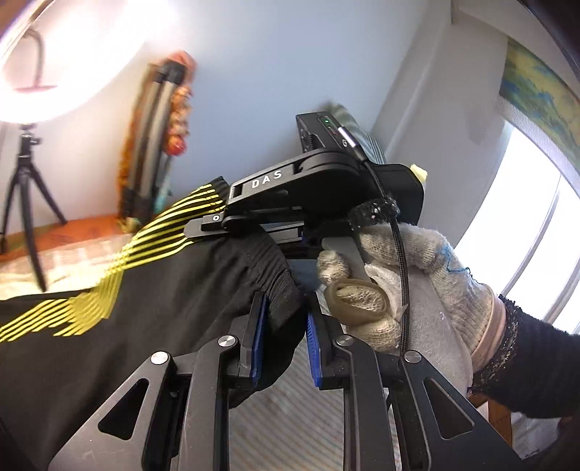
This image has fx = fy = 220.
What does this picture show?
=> A gloved hand and a black device marked DAS are near a black cloth item with yellow stripes, in a room with a blurry tripod and a bright window.
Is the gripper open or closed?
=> Partly open
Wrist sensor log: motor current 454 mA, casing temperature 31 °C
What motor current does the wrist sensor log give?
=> 454 mA
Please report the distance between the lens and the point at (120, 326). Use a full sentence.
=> The camera is separated from the point at (120, 326) by 12.4 cm.
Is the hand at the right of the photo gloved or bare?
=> Gloved
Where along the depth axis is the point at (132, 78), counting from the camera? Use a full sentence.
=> The camera is separated from the point at (132, 78) by 22.0 cm.
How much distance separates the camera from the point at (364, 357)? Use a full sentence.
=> Relative to the camera, the point at (364, 357) sits at a depth of 6.1 cm.
